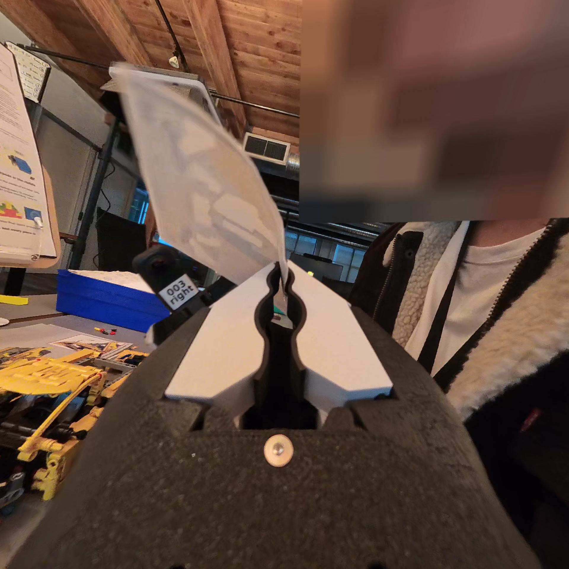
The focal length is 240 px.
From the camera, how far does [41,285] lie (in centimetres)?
312.5

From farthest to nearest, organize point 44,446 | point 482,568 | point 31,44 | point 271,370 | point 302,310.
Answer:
point 31,44, point 271,370, point 44,446, point 302,310, point 482,568

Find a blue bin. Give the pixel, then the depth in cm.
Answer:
[104, 300], 58.1 cm

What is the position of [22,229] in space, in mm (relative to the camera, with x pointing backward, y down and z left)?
(-444, -103, 488)

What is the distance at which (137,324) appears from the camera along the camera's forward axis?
58.8cm

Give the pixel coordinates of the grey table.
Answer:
[30,311]

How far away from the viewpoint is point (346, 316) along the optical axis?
9.1cm

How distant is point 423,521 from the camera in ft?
0.13

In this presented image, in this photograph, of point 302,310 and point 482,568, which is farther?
point 302,310

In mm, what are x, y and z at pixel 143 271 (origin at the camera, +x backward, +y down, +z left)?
(-279, -15, 164)

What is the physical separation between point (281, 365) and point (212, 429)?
9.87 inches

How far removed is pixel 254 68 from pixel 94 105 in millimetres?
2997

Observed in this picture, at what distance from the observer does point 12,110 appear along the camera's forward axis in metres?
0.47

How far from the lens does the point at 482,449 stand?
0.483 ft

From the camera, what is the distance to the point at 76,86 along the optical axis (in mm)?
3690

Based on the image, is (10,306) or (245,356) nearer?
(245,356)

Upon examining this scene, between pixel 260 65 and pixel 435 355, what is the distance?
12.903 feet

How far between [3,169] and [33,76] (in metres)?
2.37

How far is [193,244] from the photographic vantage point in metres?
0.13
